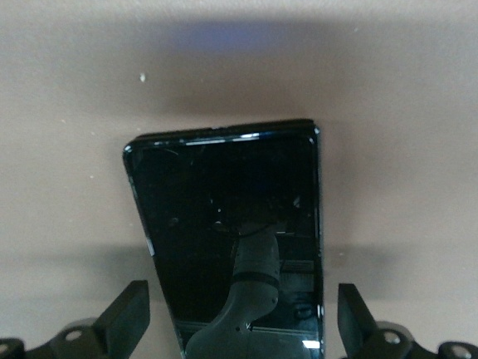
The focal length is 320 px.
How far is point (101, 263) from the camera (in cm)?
14.6
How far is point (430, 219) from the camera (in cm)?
13.7
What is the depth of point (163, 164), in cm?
11.5
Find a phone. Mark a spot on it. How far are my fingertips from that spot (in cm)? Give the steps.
Where the fingertips would meet: at (246, 290), depth ≈ 16.4 cm
Phone: at (227, 196), depth ≈ 12.0 cm
Ahead = object depth - fingertip depth = 12.0 - 16.4 = -4.4 cm
Right of the fingertips ≈ -0.4 cm
Down from the fingertips ≈ -5.1 cm
Straight-line distance = √(ahead² + right² + down²) = √((-4.4)² + (-0.4)² + (-5.1)²) = 6.7 cm
